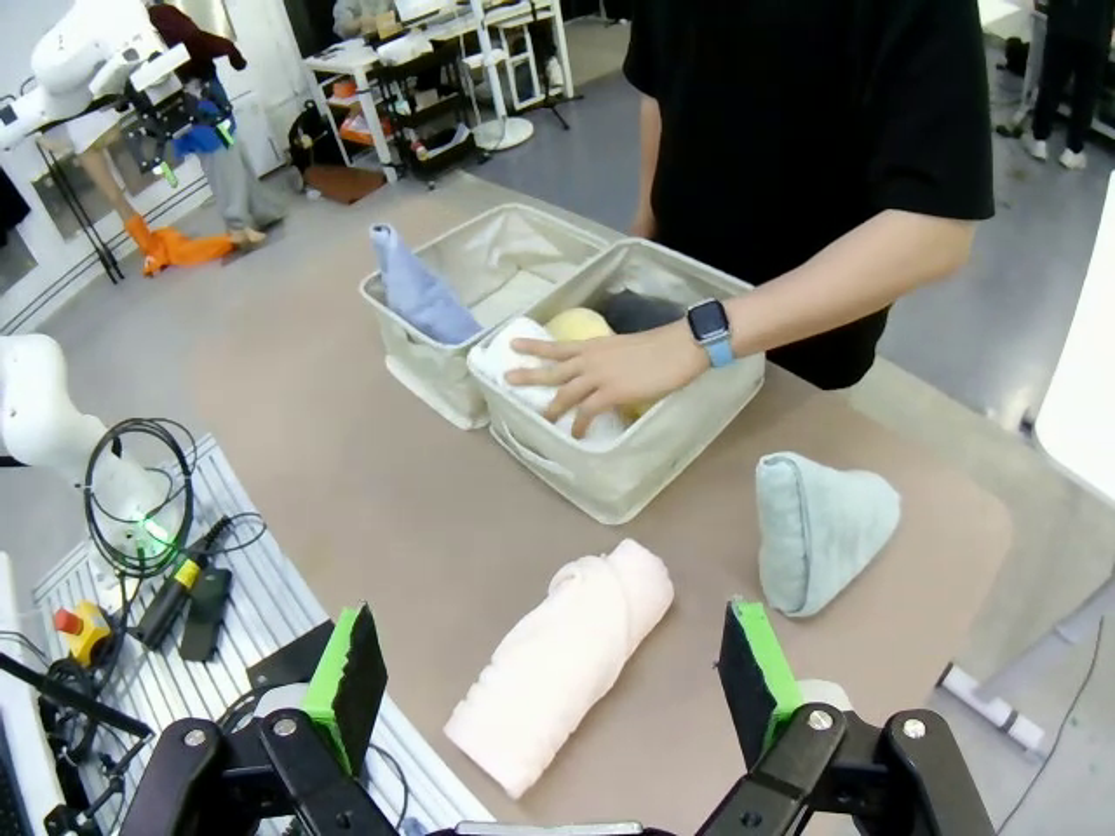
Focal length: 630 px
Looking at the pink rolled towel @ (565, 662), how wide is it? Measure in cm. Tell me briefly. Something like 9.8 cm.
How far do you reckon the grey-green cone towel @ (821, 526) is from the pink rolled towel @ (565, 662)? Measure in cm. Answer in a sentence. My estimate is 23.7 cm.
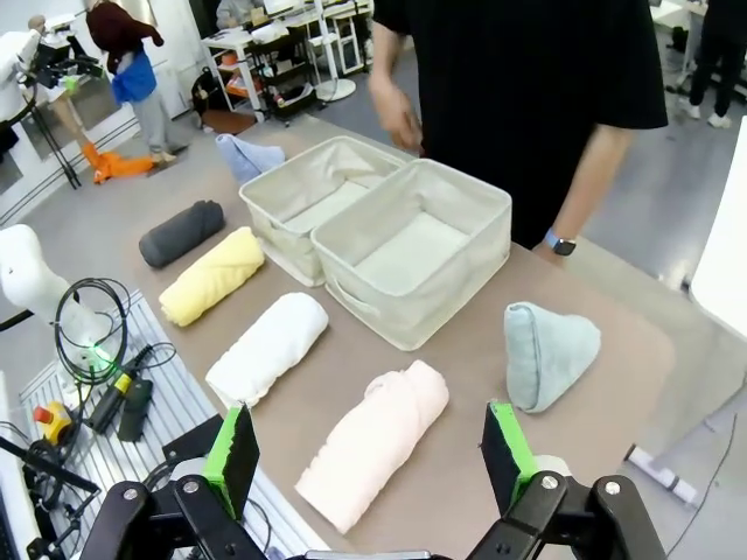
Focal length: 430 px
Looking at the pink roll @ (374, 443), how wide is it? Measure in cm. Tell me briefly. Something like 9.6 cm.
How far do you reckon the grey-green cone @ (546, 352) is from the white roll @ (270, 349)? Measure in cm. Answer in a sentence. My estimate is 39.2 cm.
